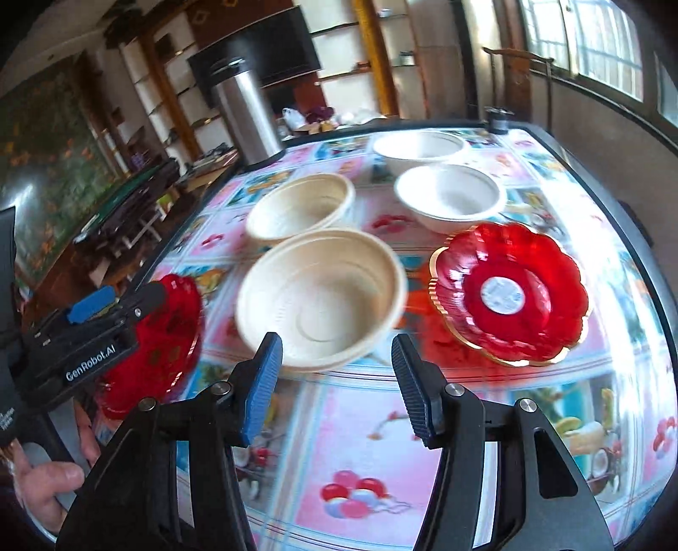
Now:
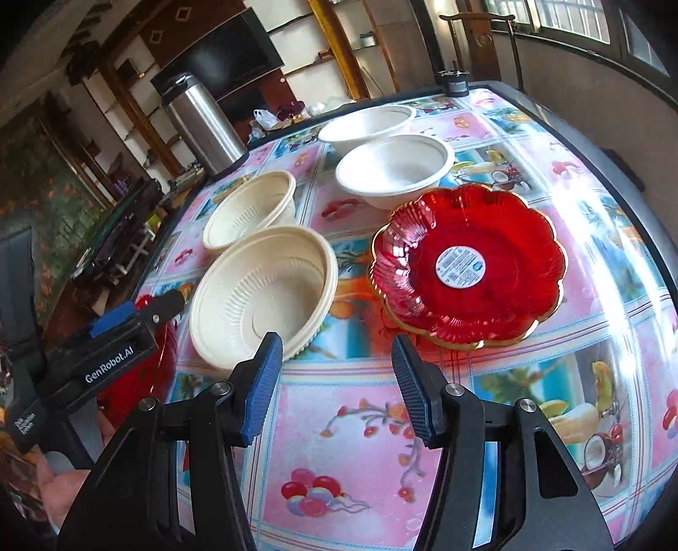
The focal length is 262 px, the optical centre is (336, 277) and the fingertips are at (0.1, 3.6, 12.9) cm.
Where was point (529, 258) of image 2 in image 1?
[560, 296]
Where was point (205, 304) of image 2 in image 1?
[254, 294]
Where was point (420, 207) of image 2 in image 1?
[474, 237]
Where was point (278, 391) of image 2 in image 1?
[324, 393]
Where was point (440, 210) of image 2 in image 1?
[491, 243]
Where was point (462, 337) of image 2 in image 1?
[502, 356]
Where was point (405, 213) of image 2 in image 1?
[462, 240]
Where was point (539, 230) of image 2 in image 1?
[569, 273]
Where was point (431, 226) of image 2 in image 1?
[482, 256]
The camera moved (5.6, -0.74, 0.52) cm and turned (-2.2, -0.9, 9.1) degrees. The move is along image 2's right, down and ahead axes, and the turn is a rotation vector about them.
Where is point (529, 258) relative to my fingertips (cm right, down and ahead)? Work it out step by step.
Same point in image 1: (560, 296)
Lens distortion: too large to triangulate
Estimated depth ≈ 17.5 cm
Right of the camera ≈ 16.2 cm
Down from the camera ≈ -1.6 cm
From the fingertips = (right, down, depth) - fingertips = (16.2, -1.6, 17.5) - (0.1, 3.6, 12.9) = (16.1, -5.2, 4.6) cm
Between the fingers? no
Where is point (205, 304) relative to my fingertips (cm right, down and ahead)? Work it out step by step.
Same point in image 1: (254, 294)
Lens distortion: too large to triangulate
Estimated depth ≈ 24.7 cm
Right of the camera ≈ -13.5 cm
Down from the camera ≈ 2.8 cm
From the fingertips = (right, down, depth) - fingertips = (-13.5, 2.8, 24.7) - (0.1, 3.6, 12.9) = (-13.6, -0.8, 11.8) cm
Between the fingers? no
